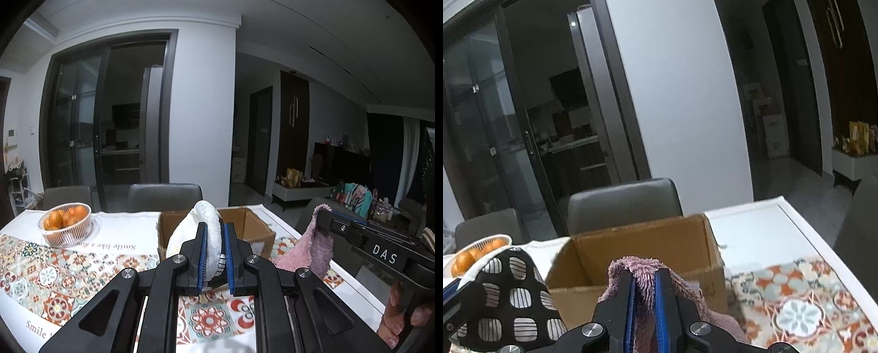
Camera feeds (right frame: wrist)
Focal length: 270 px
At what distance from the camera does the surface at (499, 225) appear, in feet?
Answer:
2.8 ft or so.
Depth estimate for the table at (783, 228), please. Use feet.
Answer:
1.9 ft from the camera.
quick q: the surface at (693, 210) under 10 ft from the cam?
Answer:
yes
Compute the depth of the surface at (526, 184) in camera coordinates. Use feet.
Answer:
Depth: 5.8 ft.
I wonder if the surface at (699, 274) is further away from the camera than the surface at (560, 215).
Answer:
no
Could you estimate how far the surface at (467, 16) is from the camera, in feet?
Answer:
I'd estimate 4.3 ft.
